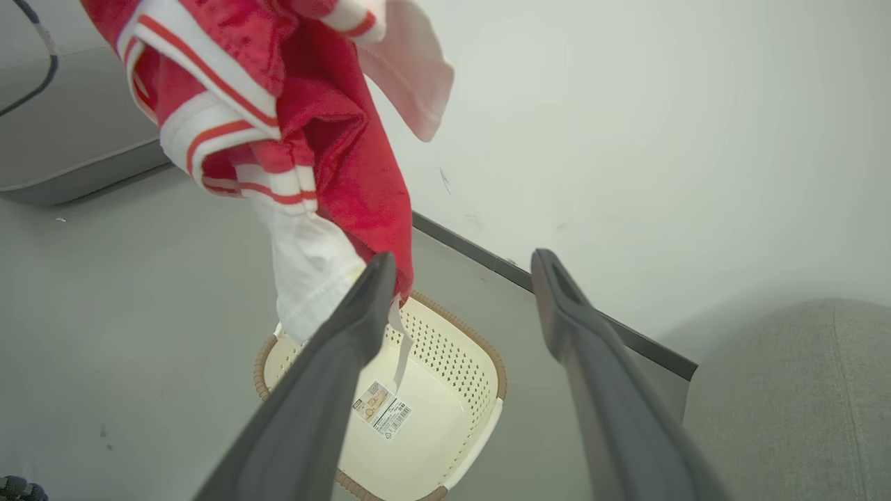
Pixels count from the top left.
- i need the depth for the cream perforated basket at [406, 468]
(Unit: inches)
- Close to 18.6 in.
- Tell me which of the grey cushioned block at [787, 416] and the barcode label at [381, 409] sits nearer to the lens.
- The closer one is the grey cushioned block.
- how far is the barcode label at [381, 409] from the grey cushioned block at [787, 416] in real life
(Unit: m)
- Straight line: 0.480 m.
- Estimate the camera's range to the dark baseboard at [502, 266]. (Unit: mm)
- 731 mm.
